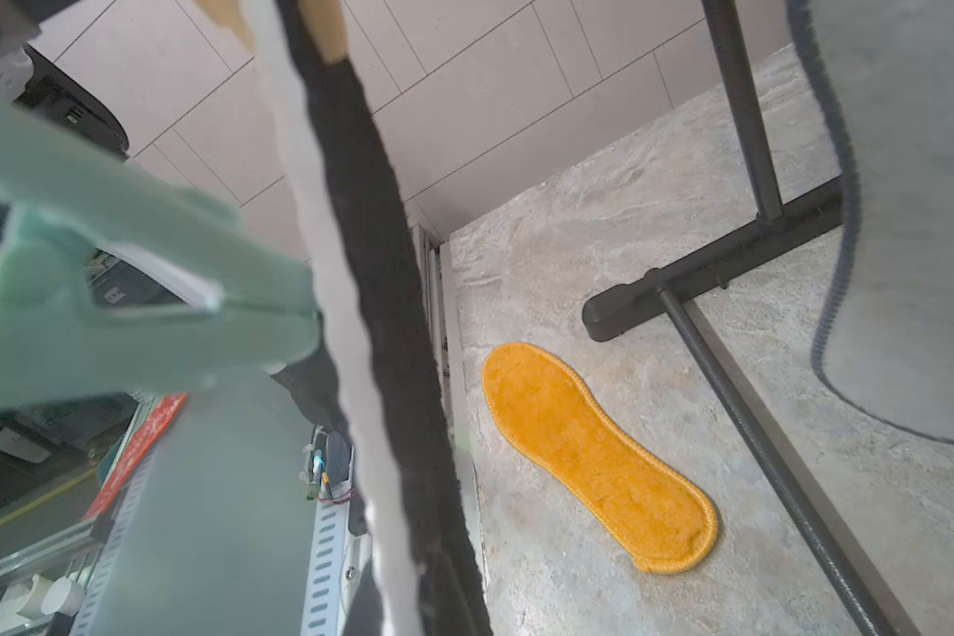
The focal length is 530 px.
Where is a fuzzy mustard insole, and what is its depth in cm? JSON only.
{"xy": [655, 511], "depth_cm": 35.5}
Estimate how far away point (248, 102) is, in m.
0.701
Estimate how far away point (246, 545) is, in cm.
57.5
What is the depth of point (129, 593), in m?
0.644
